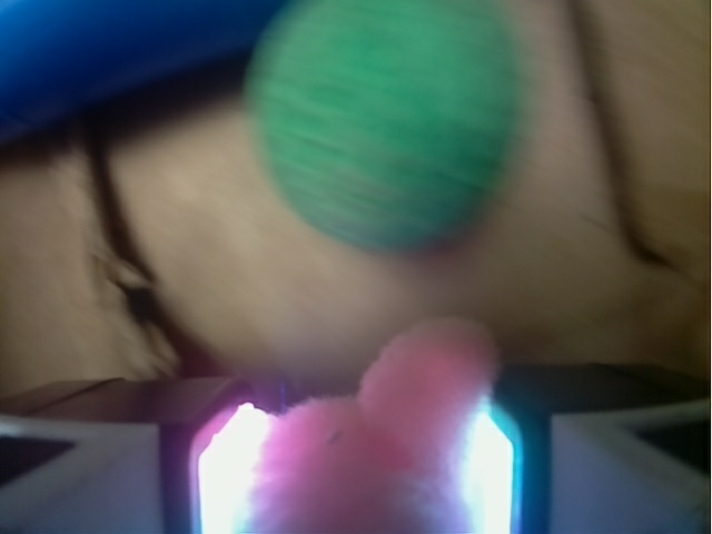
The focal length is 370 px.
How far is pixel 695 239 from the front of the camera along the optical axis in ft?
0.233

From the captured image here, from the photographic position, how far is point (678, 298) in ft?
0.238

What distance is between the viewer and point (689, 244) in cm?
7.1

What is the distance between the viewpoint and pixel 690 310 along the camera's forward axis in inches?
2.85

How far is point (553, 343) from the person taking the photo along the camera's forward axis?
0.254 ft
